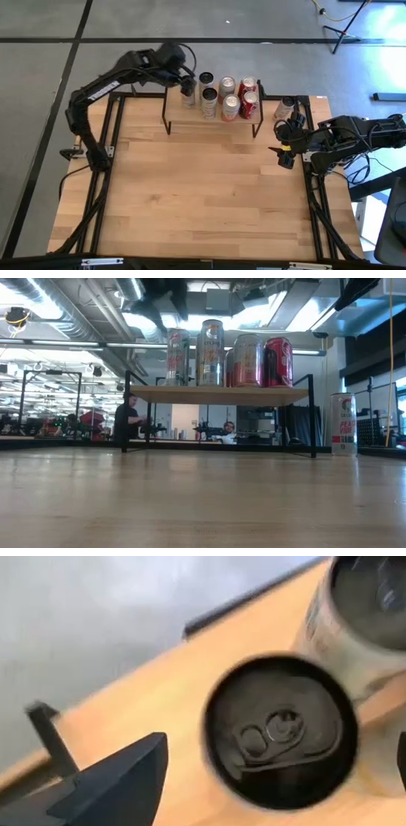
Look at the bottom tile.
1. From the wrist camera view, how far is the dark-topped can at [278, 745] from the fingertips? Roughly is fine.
approximately 1 centimetre
